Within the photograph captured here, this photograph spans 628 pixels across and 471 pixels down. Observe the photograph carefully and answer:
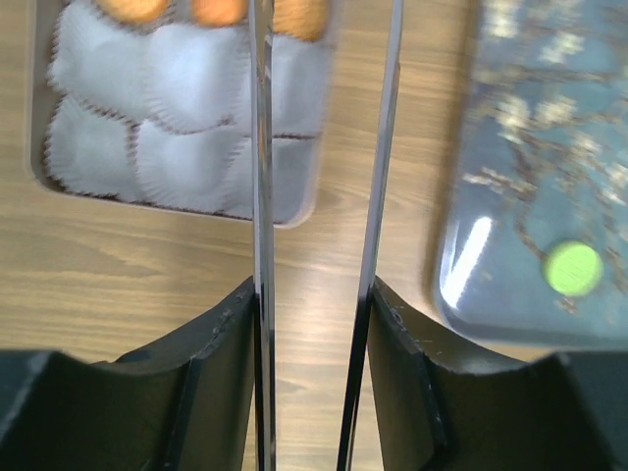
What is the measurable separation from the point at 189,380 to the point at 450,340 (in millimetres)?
55

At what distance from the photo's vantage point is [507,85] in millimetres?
297

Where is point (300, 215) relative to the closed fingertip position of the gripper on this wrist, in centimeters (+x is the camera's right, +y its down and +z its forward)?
(-0.9, -3.3, 11.4)

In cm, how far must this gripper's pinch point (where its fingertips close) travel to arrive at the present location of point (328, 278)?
17.3

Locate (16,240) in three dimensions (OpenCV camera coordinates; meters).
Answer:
(-0.242, 0.002, 0.304)

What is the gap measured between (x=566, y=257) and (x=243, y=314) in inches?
12.07

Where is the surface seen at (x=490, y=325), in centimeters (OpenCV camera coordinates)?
(15.0, 7.5, 33.1)

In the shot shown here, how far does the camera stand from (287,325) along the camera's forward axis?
1.072ft

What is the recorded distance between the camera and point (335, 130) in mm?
302

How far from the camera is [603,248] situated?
0.323 meters

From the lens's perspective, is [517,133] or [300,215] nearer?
[300,215]

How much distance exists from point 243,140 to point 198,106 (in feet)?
0.126

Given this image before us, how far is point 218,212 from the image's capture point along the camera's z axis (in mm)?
281

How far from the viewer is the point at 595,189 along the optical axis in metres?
0.313

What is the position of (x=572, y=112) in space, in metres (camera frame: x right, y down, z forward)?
(0.203, -0.100, 0.302)

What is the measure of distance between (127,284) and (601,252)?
1.313ft

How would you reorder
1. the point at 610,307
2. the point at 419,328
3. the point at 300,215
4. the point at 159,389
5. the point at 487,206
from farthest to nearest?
the point at 610,307, the point at 487,206, the point at 300,215, the point at 419,328, the point at 159,389

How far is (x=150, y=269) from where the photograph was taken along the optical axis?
12.33 inches

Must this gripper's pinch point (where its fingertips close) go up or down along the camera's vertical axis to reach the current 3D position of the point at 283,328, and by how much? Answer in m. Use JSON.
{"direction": "down", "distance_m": 0.059}

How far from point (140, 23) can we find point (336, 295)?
24.6cm

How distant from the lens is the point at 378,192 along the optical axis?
1.021 feet

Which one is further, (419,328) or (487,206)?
(487,206)

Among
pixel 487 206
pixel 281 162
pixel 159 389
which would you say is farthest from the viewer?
pixel 487 206

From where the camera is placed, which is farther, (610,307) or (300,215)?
(610,307)

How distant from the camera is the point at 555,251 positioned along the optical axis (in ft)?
1.043

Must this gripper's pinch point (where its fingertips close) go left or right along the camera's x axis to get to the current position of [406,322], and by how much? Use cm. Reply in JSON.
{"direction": "right", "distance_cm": 2.4}
